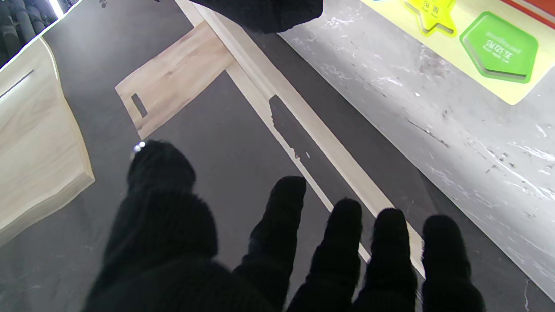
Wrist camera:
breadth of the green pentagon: 0.046 metres
